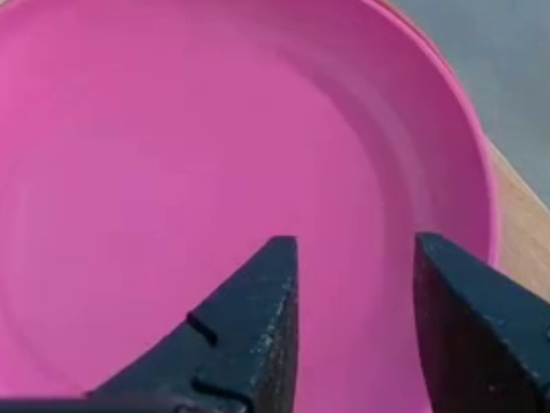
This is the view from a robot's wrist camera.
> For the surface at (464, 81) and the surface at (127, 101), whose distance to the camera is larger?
surface at (464, 81)
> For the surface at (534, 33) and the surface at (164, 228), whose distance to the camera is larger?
surface at (534, 33)
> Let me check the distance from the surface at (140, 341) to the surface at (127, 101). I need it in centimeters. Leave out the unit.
8.5
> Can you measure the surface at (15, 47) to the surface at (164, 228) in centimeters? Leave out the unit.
8.5
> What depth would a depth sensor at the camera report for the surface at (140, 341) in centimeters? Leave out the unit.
21.2
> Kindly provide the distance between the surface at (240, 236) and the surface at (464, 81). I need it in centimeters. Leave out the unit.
127.8
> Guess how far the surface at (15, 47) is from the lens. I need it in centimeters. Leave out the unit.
23.1
